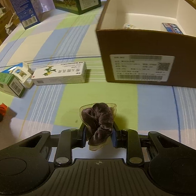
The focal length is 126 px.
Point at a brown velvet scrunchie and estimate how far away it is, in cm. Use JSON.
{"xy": [100, 120], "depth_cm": 12.2}
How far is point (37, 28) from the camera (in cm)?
46.9
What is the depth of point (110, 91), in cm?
23.9
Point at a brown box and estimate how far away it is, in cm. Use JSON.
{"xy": [157, 58], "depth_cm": 17.3}
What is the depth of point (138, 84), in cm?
23.7
